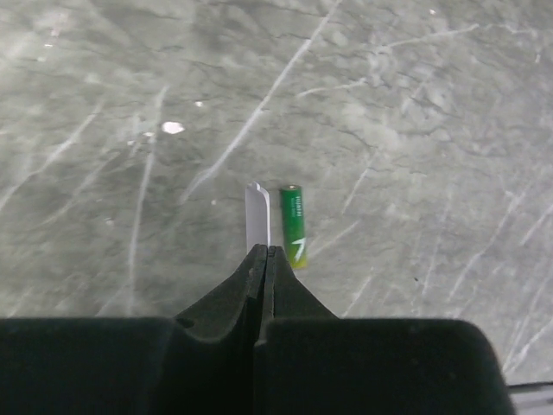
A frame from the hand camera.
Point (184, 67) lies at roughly 6.1 in from the camera.
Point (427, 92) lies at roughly 9.1 in from the camera.
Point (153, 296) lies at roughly 6.7 in from the camera.
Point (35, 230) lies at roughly 5.5 in from the camera.
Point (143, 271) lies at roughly 6.5 in from the camera.
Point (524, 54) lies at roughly 11.0 in from the camera.
